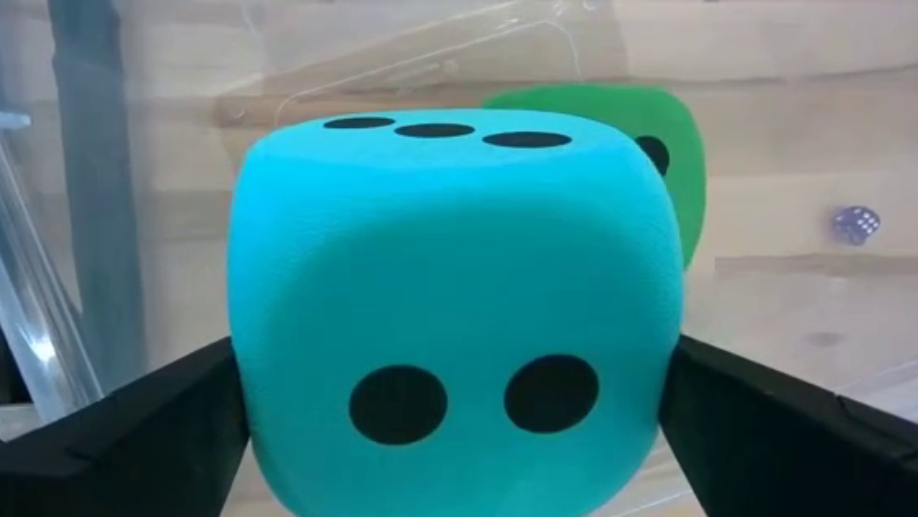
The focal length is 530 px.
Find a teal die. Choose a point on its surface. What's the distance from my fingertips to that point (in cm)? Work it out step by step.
Where the fingertips would meet: pixel (457, 348), depth ≈ 11.0 cm
Teal die: pixel (456, 247), depth ≈ 7.8 cm
Forward = object depth − fingertip depth = 7.8 − 11.0 = -3.2 cm
Right of the fingertips ≈ -0.3 cm
Down from the fingertips ≈ -2.0 cm
Distance = √(forward² + right² + down²) = √((-3.2)² + (-0.3)² + (-2.0)²) = 3.8 cm
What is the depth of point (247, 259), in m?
0.081
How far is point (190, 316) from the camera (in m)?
0.264
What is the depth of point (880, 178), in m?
0.283
